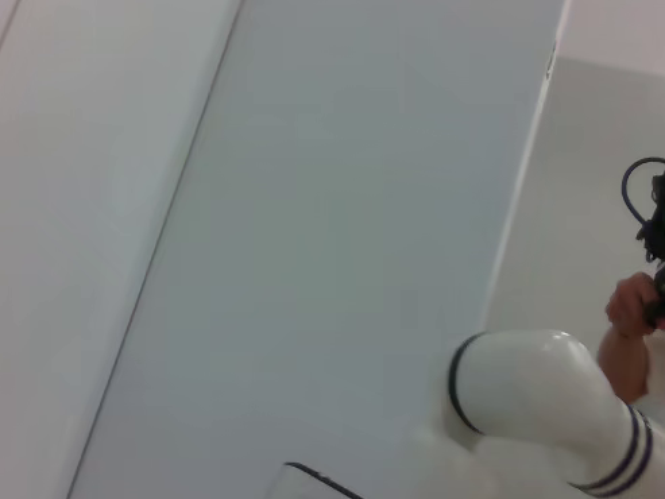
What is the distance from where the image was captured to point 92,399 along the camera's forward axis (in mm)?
907

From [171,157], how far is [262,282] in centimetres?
18.1

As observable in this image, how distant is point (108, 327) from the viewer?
89.9 centimetres

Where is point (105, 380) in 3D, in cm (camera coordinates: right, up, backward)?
(-25.9, -15.1, -92.7)

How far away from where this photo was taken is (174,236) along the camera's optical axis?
965 mm

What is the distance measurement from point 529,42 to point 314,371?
0.461 m

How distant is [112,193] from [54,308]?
134 mm

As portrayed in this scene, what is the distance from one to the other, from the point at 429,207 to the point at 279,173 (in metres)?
0.180

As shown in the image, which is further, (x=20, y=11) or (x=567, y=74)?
(x=567, y=74)

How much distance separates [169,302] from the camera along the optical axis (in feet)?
3.111

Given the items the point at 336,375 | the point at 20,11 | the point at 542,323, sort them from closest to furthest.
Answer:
the point at 20,11
the point at 336,375
the point at 542,323

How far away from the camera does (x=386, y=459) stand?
881mm

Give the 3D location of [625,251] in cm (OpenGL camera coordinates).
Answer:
(70.5, -0.6, -204.4)

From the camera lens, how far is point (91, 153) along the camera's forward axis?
2.552 ft

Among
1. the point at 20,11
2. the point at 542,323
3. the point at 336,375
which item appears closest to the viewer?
the point at 20,11

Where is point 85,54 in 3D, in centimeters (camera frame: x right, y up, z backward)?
(-22.2, 17.5, -73.7)

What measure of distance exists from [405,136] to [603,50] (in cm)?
140.9

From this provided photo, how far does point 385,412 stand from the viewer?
35.14 inches

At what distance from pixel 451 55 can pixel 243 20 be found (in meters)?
0.263

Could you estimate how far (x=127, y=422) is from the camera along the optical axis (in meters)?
0.925

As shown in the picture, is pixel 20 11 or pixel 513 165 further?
pixel 513 165

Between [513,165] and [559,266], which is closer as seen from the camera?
[513,165]

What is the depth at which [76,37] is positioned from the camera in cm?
71.8
